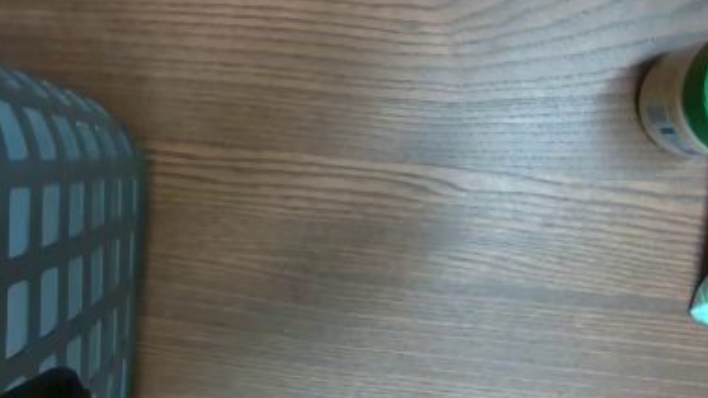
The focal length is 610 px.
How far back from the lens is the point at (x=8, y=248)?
0.220 m.
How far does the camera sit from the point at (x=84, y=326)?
0.292 m.
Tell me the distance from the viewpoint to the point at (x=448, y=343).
0.385 m.
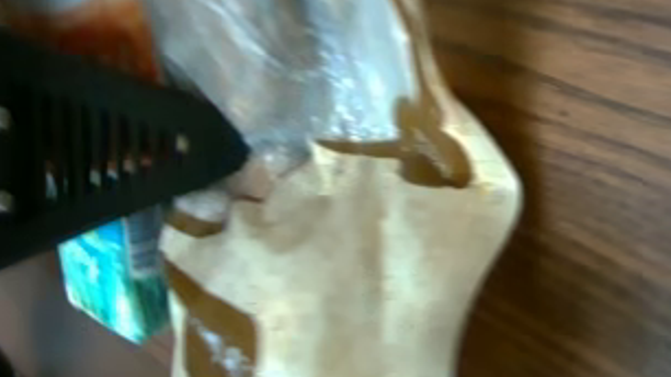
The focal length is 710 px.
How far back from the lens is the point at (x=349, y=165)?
0.155 m.
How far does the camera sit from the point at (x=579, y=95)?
0.126 m.
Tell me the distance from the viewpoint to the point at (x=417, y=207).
0.139 m.
